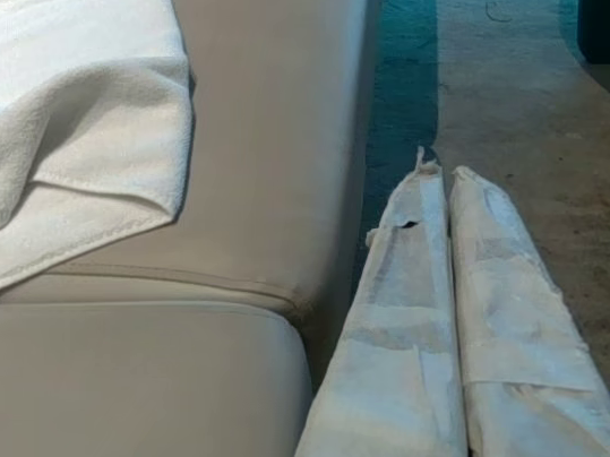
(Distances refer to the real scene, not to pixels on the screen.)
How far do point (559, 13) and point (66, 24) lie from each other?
1247 millimetres

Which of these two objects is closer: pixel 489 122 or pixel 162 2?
pixel 162 2

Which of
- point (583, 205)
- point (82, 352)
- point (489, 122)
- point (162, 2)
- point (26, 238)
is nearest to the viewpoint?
point (82, 352)

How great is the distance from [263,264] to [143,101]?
6.67 inches

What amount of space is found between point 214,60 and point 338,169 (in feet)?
0.515

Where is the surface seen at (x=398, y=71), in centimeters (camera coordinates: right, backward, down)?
(18.5, -142.1, -30.5)

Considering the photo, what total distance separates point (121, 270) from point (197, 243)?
0.152ft

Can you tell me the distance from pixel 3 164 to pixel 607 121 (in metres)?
1.074

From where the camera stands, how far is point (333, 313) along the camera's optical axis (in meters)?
0.449

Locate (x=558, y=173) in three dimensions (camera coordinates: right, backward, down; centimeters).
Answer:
(41.3, -116.2, -8.9)

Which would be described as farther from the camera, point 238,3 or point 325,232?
point 238,3

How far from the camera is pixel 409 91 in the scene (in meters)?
1.364

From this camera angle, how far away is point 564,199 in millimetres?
1114

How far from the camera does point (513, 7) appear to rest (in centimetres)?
159.9

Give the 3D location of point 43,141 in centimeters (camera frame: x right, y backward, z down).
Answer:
(-17.2, -50.4, -5.7)

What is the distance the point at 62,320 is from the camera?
0.421m

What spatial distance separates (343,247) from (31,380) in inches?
7.89

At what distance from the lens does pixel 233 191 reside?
1.591 feet

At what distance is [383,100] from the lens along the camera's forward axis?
4.409 feet

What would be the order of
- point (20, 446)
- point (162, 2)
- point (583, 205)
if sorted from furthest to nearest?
point (583, 205) → point (162, 2) → point (20, 446)

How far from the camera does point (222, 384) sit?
0.378 meters

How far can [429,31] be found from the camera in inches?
60.54

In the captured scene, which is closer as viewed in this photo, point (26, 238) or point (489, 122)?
point (26, 238)
